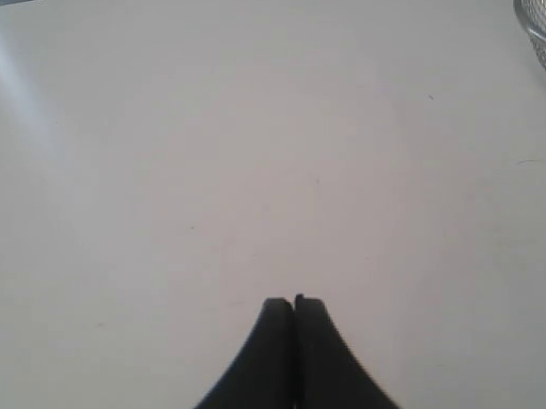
Query: What depth does the camera see the surface at 259,200 at? Roughly is fine. Say it as you would aloud.
Result: Thirty-three centimetres.
Query: What's the depth of the surface at 253,208 in this frame? Roughly is fine. Say it as you would aloud.
Result: Thirty-three centimetres.
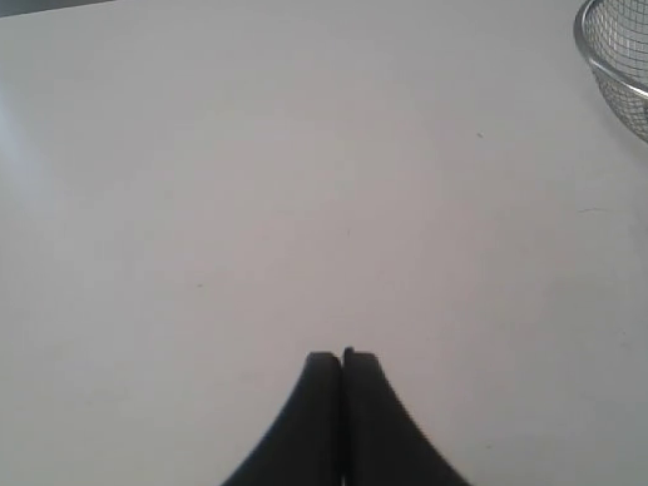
Query: What depth does the camera see the surface at 41,451 at? Roughly is fine. Say it as you would aloud.
Result: Twenty-six centimetres.
Query: What's the depth of the surface at 209,332 in this frame? Roughly is fine. Say it as you would aloud.
Result: Thirty centimetres.
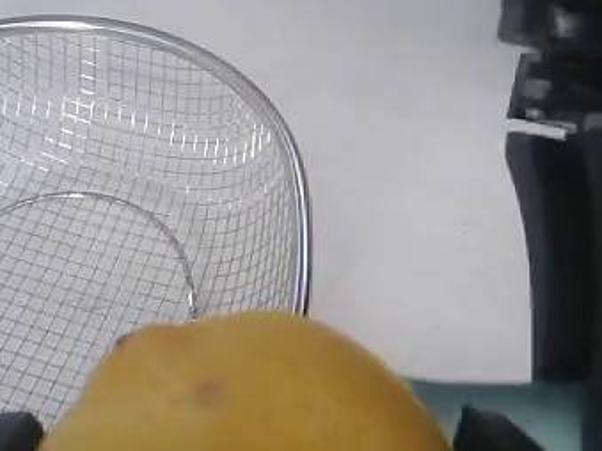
Query: What depth does the camera see the surface at 261,34 at? Roughly is fine. Say it as you would aloud.
Result: Forty-five centimetres.
Query: What's the depth of the surface at 158,196 in this frame? Roughly is fine. Say it as you would aloud.
Result: Thirty-six centimetres.
